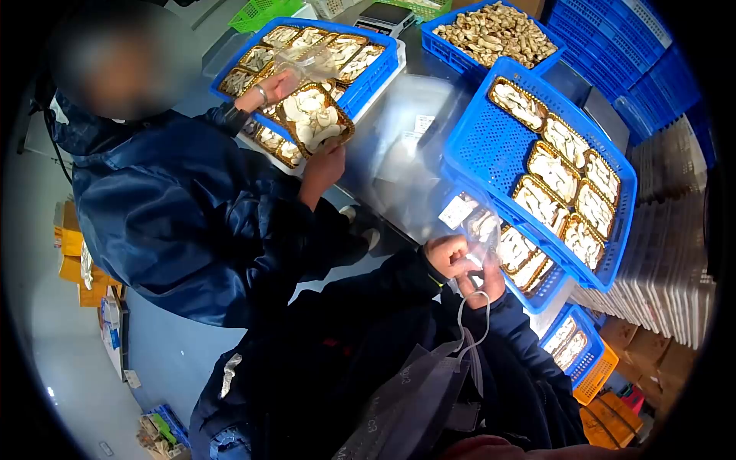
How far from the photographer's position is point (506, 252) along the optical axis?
54.6 centimetres

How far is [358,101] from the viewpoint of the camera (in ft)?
1.883

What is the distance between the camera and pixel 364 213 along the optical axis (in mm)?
1520

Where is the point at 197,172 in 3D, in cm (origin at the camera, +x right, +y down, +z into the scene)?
(-23.2, -7.6, 25.4)

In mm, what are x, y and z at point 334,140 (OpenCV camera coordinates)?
(-67, -177, 445)

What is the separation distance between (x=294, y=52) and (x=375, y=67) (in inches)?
11.79

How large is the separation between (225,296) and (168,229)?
12.5 centimetres

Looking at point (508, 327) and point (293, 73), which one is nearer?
point (508, 327)

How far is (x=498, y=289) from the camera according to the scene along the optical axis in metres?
0.338

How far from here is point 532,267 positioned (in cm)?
53.6

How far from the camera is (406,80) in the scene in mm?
689

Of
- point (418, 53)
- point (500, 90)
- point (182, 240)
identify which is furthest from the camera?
point (418, 53)

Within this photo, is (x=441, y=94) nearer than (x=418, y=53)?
Yes

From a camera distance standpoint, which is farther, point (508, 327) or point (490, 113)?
point (490, 113)

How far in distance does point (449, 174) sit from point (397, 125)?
244 mm

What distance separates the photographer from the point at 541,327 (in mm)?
574

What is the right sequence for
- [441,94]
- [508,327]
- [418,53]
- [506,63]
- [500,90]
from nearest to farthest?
1. [508,327]
2. [506,63]
3. [500,90]
4. [441,94]
5. [418,53]

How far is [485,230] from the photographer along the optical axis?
1.865 feet

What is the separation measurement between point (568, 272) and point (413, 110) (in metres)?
0.652

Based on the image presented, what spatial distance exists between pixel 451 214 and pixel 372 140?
15.43 inches

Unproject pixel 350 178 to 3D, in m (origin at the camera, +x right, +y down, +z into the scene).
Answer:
(-0.057, -0.167, 0.756)

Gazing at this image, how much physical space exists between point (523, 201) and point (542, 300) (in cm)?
28.3

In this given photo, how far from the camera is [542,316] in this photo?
22.16 inches
